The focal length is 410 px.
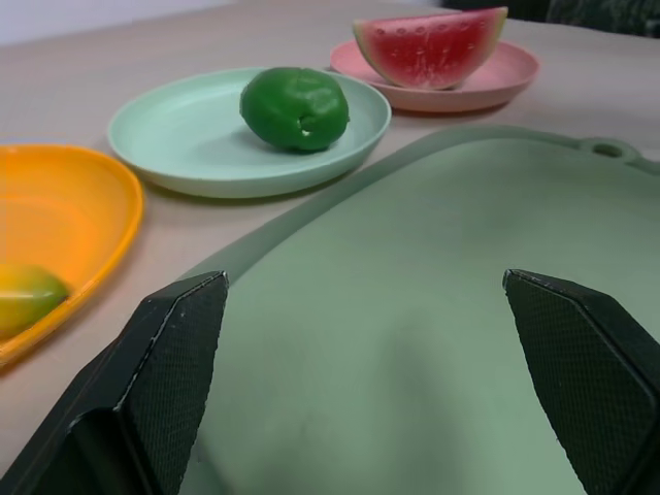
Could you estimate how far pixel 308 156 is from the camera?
0.279 m

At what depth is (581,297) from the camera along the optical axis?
0.076m

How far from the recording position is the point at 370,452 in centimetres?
12.1

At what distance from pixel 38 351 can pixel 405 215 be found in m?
0.179

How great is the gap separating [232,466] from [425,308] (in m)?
0.092

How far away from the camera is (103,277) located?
17.6cm

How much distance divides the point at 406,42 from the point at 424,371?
293 millimetres

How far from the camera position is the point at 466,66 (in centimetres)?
34.6

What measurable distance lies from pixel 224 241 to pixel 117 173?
8.9 centimetres

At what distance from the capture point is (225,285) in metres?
0.102

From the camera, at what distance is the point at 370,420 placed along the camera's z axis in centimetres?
12.8

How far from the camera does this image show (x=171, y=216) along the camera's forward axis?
231 mm

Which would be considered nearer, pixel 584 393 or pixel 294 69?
pixel 584 393

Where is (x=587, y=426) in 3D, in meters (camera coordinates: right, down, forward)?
(0.045, 0.031, 0.071)

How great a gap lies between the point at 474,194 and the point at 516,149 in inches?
2.86

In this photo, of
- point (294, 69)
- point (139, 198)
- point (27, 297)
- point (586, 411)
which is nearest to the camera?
point (586, 411)

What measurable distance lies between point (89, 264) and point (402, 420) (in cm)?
16.2

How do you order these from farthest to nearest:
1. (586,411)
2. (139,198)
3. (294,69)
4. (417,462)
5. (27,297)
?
(294,69) → (139,198) → (27,297) → (417,462) → (586,411)

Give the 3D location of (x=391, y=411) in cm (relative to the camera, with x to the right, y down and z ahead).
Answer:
(2.0, 5.2, 12.9)

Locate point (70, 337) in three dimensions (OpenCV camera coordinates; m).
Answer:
(-0.106, 0.036, 0.164)

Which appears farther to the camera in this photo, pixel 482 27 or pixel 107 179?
pixel 482 27

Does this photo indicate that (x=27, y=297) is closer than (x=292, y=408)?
No

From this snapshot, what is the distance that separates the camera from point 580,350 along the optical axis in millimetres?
73
